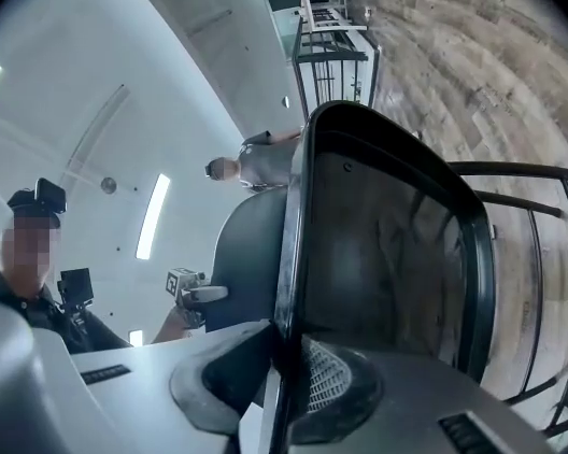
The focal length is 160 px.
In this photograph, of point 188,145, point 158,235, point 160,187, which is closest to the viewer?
point 160,187

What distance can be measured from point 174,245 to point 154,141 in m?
2.086

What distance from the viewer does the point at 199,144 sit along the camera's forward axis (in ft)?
9.884

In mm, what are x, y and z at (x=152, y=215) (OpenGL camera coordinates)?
(-1698, 175, -1751)

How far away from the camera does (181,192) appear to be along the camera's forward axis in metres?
3.090

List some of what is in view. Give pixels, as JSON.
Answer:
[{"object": "backrest", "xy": [242, 251]}]

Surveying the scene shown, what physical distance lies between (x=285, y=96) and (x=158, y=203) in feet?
22.906

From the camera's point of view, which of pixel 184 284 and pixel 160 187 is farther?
pixel 160 187

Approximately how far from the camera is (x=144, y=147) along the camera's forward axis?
85.41 inches

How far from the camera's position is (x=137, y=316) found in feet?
6.530

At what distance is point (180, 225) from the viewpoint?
3.114m

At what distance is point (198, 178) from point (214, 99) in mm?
1961

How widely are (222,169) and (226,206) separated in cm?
365.6

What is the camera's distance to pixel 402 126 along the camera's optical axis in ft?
3.681

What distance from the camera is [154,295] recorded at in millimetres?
2418

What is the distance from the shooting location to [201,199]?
369.3 cm

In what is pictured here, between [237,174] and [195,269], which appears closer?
[237,174]

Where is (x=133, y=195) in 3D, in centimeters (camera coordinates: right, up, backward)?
(-248.2, 57.9, -210.2)
